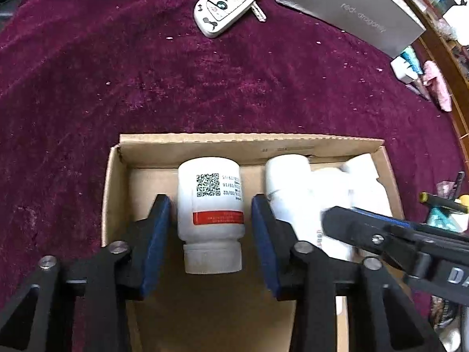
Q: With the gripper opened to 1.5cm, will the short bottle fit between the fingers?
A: No
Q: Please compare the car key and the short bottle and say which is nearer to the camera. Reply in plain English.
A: In this photo, of the car key and the short bottle, the one closer to the camera is the short bottle.
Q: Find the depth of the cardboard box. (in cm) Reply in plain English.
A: The cardboard box appears at a camera distance of 12.5cm.
